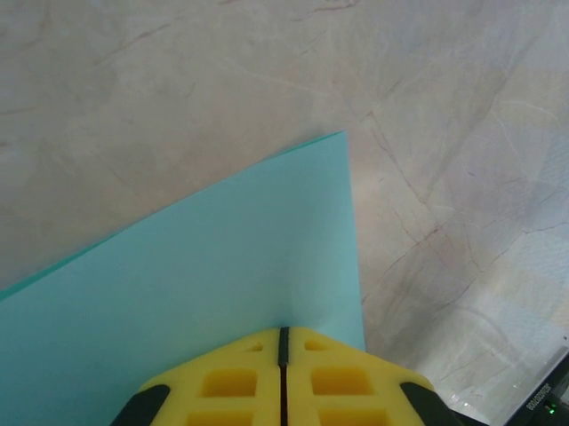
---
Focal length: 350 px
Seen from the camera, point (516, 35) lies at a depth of 10.4 centimeters.
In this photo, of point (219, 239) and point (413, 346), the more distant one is point (413, 346).
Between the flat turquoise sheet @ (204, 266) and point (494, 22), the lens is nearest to the flat turquoise sheet @ (204, 266).
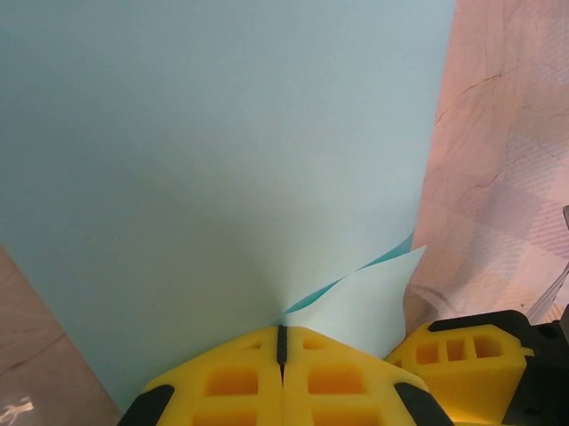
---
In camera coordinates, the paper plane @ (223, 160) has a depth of 6.1 centimeters.
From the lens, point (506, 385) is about 13.3 centimeters away.
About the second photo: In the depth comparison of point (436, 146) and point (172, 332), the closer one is point (172, 332).
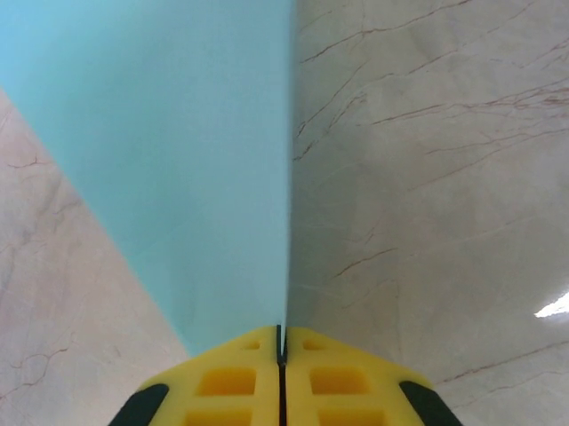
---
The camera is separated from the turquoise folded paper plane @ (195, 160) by 10.9 centimeters.
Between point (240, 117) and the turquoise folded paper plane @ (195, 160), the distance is 2.0 centimeters.
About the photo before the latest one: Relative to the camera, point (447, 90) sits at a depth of 10.0 centimeters.
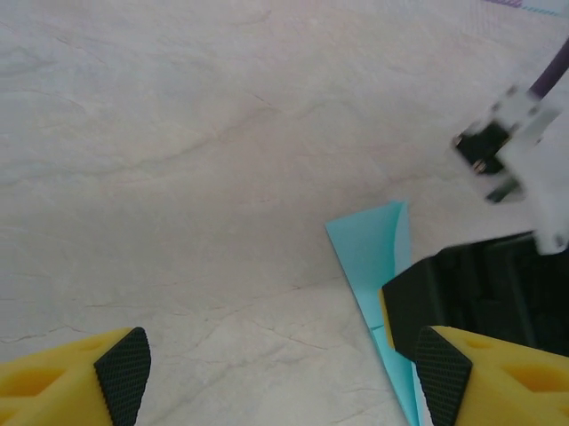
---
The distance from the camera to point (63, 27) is 32.8 centimeters.
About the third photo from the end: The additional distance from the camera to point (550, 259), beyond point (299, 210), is 29.9 centimeters.
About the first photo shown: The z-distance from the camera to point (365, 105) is 8.0 centimeters.
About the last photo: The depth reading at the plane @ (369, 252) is 31.2 centimeters.
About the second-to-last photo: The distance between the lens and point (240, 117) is 10.4 centimeters.
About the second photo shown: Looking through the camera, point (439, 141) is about 10.9 centimeters away.
